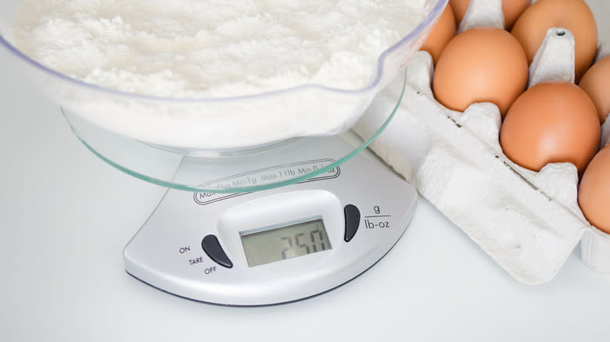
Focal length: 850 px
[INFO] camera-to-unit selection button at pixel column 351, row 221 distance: 0.417 meters.
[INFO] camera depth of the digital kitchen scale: 0.417 meters.
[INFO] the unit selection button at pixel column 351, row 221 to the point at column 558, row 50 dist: 0.138 meters.
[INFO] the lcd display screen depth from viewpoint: 0.408 meters.
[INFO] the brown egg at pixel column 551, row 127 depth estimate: 0.410 meters.
